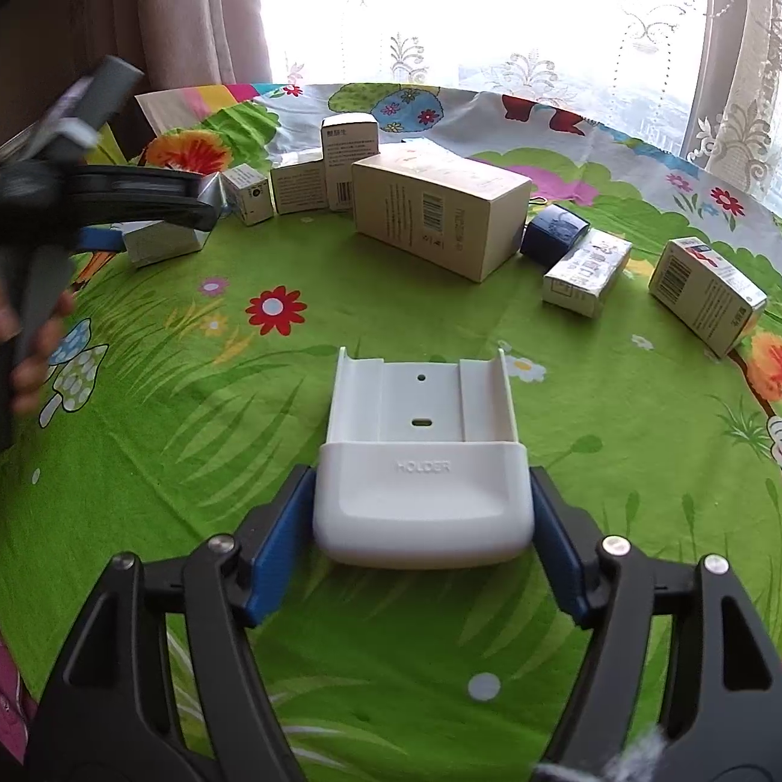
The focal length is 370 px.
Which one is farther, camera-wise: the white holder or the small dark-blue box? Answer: small dark-blue box
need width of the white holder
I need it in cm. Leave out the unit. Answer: 6.1
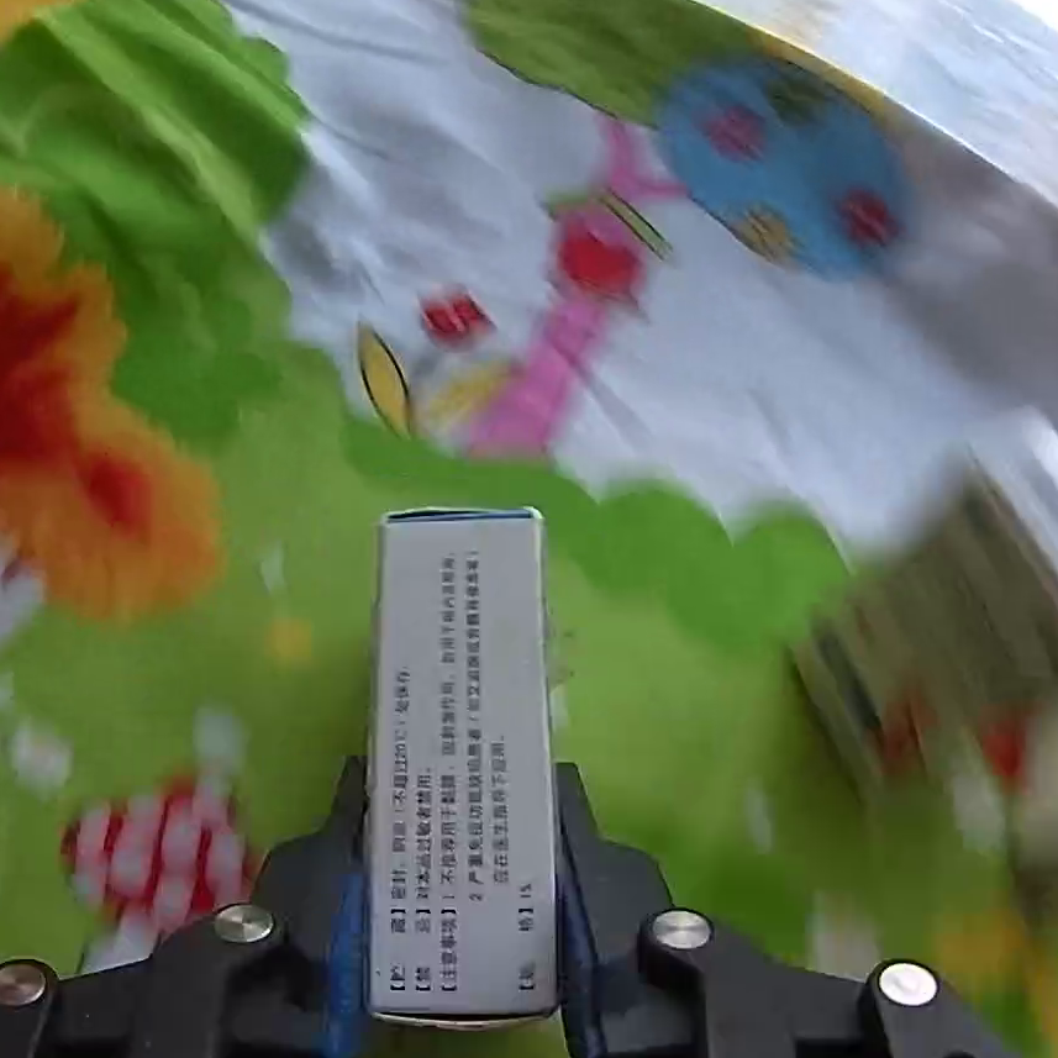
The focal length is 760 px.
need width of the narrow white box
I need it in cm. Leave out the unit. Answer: 2.5
